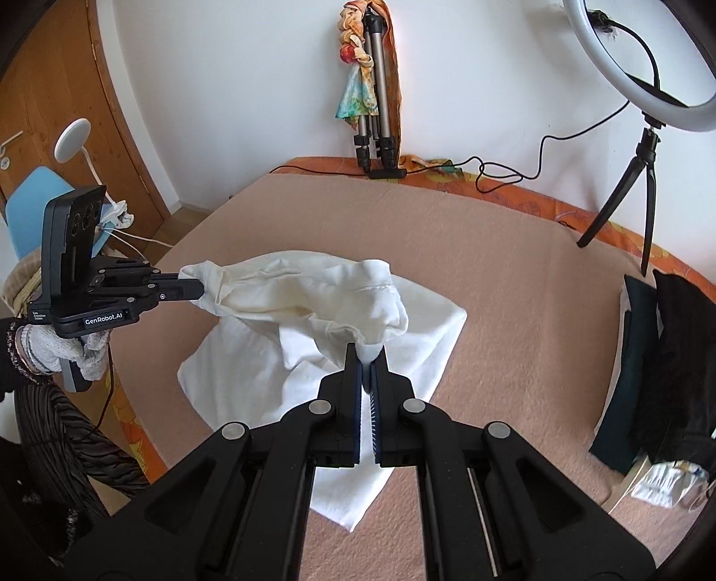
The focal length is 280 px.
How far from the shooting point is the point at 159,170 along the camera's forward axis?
1.267 metres

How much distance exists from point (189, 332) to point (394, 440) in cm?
32.6

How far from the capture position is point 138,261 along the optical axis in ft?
0.706

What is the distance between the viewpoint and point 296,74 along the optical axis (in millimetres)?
459

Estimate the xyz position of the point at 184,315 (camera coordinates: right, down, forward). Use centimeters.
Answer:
(-23.7, 4.6, 32.1)

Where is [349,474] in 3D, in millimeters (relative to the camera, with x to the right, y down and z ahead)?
(-7, 147, 174)

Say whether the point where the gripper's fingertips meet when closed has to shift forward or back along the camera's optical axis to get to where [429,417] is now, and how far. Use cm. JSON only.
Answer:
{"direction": "back", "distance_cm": 5.8}

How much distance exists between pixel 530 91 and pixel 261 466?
0.492 meters

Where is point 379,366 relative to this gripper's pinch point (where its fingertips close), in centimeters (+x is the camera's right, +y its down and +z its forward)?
(0.7, -0.6, -3.2)

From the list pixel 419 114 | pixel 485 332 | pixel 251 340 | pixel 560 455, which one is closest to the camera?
pixel 560 455

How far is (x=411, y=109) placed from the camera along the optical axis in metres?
0.417

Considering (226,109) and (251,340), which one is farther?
(226,109)

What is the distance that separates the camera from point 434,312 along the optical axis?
0.852 ft

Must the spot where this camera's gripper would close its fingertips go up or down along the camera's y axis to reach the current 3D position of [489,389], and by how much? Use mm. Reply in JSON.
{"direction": "down", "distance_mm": 53}

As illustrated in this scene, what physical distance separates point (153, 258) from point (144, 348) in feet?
3.778

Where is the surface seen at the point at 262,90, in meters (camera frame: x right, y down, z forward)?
(-0.240, -0.479, 0.534)

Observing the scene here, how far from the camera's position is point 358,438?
0.071 meters

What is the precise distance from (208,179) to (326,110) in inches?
30.61

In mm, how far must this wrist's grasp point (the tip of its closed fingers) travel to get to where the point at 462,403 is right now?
125

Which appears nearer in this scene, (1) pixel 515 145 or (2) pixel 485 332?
(2) pixel 485 332

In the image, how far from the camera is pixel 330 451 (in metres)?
0.065

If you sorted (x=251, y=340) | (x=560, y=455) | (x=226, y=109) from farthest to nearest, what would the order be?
1. (x=226, y=109)
2. (x=251, y=340)
3. (x=560, y=455)

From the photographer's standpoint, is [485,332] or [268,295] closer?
[268,295]

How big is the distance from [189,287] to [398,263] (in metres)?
0.221

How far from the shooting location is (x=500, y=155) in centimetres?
38.9

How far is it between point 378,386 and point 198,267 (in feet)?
0.651

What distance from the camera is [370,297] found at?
5.10 inches
